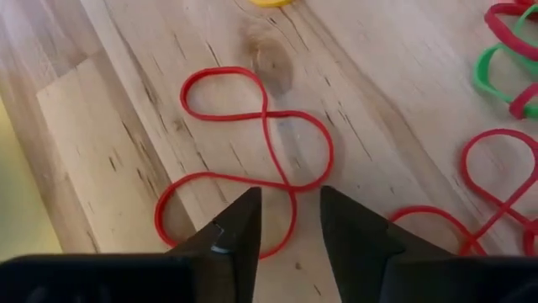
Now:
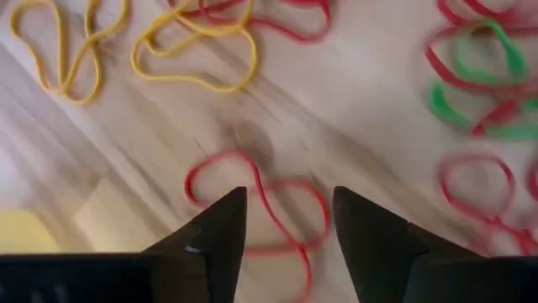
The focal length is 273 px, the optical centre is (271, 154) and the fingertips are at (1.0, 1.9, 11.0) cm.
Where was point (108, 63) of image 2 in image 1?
out of view
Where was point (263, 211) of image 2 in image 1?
[261, 142]
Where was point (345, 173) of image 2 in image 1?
[364, 121]
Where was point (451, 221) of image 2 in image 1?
[460, 197]
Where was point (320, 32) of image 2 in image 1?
out of view
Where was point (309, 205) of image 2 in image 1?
[313, 145]
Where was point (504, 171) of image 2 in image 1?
[532, 150]
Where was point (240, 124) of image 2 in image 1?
[266, 44]
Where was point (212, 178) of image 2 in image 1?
[214, 91]
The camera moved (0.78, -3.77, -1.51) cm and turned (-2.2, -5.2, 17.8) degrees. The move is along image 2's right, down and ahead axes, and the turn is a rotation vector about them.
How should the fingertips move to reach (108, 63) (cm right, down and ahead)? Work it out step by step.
Same point in image 1: out of view, so can't triangulate
Depth ~ 15.8 cm
Right of the camera ~ -9.6 cm
Down from the camera ~ -5.3 cm
From the fingertips = (right, down, depth) - fingertips = (-9.6, -5.3, 15.8) - (1.0, 1.9, 11.0) = (-10.6, -7.2, 4.8) cm
If I closed now, would that point be between the fingertips? no
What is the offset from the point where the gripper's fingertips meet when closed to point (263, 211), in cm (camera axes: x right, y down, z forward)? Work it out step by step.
Same point in image 1: (261, 142)
Lens distortion: small
Corrected for the turn = (261, 142) rotated by (2.2, 5.2, -17.8) degrees = (281, 131)
Disparity in y = 131 - 211 = -80 px
Pixels from centre = 131 - 154 = -23 px
Depth = (focal length * move down - pixels from centre * move ahead) / disparity = (273 * (-3.77) - (-23) * (-1.51)) / (-80) = (-1029.21 - 34.73) / (-80) = -1063.94 / (-80) = 13.3 cm
Right of the camera = (x - centre x) * depth / focal length = (263 - 271) * 13.3 / 273 = -0.4 cm
Down from the camera = (y - centre y) * depth / focal length = (211 - 154) * 13.3 / 273 = 2.8 cm
From the fingertips = (right, down, depth) - fingertips = (-0.4, 2.8, 13.3) - (1.0, 1.9, 11.0) = (-1.4, 0.9, 2.3) cm
If I closed now, would that point be between the fingertips? no
